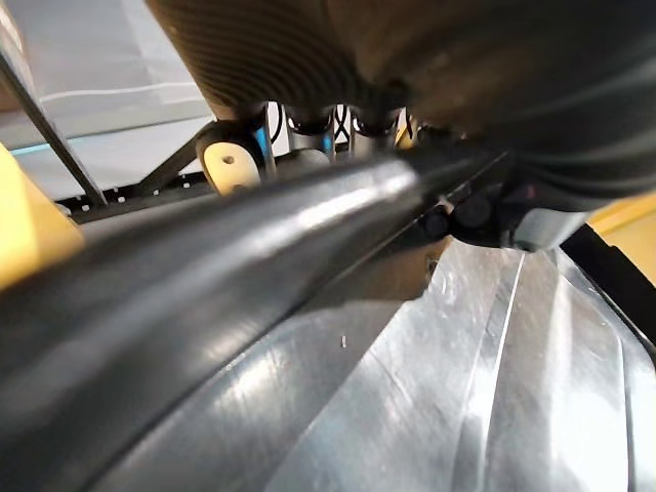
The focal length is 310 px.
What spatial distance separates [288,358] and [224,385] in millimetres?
26

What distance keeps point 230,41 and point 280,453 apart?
11.0cm

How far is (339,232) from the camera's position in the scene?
0.204ft

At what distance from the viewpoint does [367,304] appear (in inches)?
5.28

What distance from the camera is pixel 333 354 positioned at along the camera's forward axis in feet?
0.384

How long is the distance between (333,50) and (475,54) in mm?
25

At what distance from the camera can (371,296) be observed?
11.5 centimetres

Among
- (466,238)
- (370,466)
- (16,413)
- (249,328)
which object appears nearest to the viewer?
(16,413)

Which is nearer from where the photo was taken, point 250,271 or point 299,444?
point 250,271

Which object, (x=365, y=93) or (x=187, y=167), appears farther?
(x=187, y=167)

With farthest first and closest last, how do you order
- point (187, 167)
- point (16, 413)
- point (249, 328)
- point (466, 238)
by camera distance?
point (187, 167) > point (466, 238) > point (249, 328) > point (16, 413)

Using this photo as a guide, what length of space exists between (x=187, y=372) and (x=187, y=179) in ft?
2.183

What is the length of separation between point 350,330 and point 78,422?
92 millimetres

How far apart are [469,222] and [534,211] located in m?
0.016

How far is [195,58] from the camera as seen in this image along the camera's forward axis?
6.4 cm

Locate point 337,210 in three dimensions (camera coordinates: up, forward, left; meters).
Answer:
(0.009, 0.061, 0.000)

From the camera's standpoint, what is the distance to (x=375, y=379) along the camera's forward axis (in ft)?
0.445

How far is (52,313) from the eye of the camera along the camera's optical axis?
0.041 m

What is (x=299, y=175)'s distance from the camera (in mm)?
63

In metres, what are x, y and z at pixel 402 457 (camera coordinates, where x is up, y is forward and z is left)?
(-0.093, 0.144, -0.029)

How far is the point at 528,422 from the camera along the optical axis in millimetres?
168

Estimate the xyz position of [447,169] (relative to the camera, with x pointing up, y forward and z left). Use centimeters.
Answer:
(2.0, 7.4, -2.6)

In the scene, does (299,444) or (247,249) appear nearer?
(247,249)
